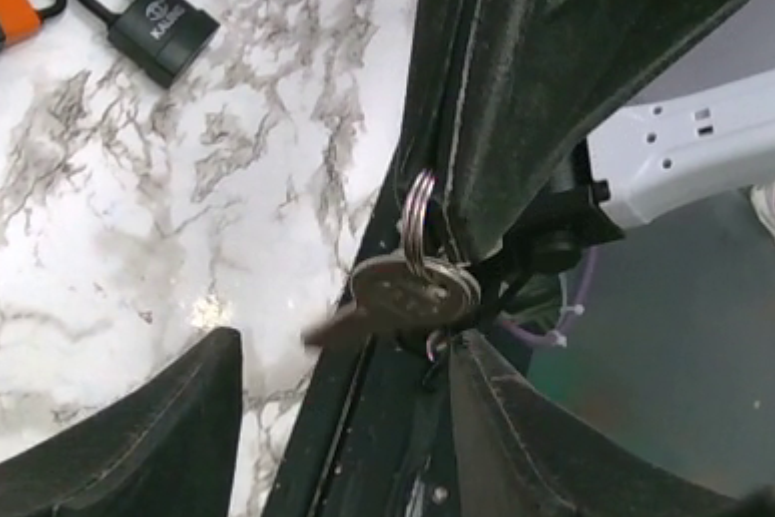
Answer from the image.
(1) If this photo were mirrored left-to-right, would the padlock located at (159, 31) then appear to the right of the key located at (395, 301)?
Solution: yes
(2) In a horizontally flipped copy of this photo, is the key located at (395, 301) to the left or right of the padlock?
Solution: left
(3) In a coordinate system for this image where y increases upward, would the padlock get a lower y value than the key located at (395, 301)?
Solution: no
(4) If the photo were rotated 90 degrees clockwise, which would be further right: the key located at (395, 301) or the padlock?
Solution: the padlock
